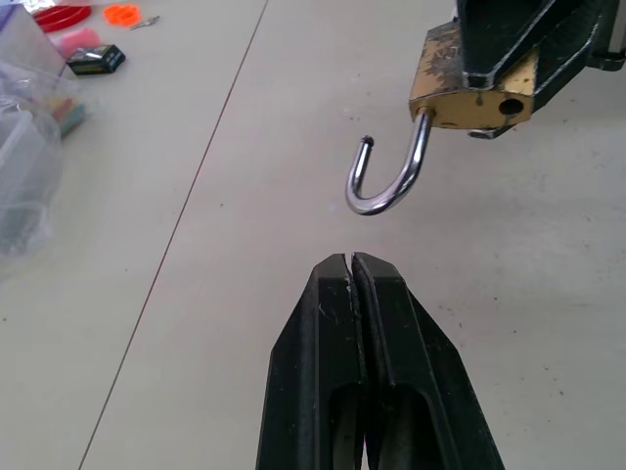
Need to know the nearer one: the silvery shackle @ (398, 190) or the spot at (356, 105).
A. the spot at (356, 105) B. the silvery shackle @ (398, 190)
B.
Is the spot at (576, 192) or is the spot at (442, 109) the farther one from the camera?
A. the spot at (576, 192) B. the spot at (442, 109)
A.
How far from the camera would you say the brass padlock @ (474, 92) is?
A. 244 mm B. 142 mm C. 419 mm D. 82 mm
D.
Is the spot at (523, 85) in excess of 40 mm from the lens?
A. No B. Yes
B.
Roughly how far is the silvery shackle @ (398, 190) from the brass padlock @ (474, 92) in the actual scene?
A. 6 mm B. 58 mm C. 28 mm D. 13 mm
C.
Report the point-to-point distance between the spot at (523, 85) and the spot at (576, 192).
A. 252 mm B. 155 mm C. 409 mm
B.
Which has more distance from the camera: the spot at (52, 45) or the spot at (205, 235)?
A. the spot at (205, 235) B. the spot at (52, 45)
B.
